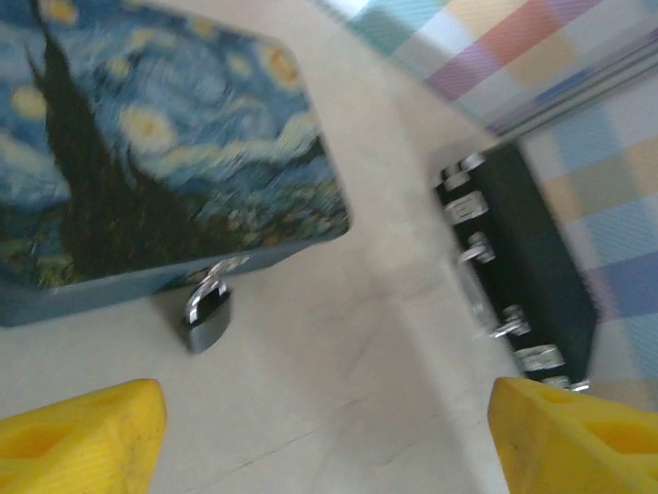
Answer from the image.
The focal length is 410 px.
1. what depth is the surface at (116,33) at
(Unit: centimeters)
Around 17.1 cm.
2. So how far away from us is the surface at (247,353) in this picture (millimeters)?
Around 250 mm.
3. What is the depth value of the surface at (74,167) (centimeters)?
Around 14.2 cm.
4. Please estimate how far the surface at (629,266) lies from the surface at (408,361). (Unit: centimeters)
Around 49.6 cm.
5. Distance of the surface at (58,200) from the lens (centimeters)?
Around 13.5 cm.
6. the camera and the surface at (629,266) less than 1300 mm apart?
Yes.
